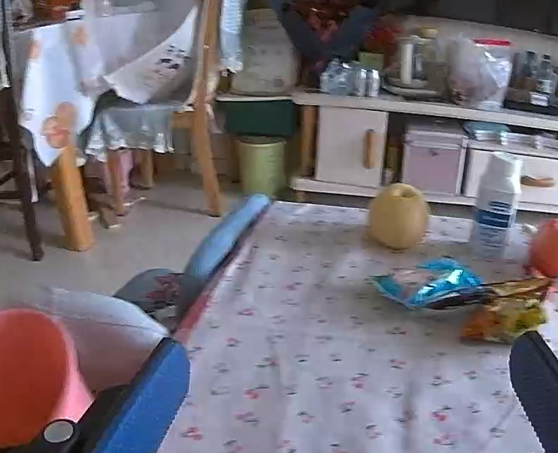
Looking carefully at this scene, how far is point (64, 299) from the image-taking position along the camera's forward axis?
0.423 m

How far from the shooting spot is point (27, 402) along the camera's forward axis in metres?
0.355

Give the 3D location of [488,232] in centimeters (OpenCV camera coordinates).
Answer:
(25.1, 0.7, 47.7)

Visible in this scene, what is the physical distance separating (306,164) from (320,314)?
1.243 meters

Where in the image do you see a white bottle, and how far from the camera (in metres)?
(496, 213), 0.464 metres

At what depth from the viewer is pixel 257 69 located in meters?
1.606

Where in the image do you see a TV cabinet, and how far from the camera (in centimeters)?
(554, 192), 137.0 centimeters

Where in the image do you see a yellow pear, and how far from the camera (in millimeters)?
[399, 214], 505 millimeters

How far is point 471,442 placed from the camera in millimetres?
269

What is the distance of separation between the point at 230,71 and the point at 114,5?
49.6cm

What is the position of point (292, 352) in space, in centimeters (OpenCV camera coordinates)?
(1.0, 11.2, 37.3)

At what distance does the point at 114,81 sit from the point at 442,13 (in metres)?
1.218

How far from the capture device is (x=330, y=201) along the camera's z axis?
1.653 metres

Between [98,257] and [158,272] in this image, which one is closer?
[158,272]

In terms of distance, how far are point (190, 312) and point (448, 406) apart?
0.263 metres

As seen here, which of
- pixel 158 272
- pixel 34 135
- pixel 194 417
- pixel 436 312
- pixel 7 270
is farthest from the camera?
pixel 7 270

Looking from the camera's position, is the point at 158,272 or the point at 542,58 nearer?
the point at 158,272

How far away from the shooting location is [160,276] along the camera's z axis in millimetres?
817

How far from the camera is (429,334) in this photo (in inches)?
15.10

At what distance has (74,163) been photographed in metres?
1.332
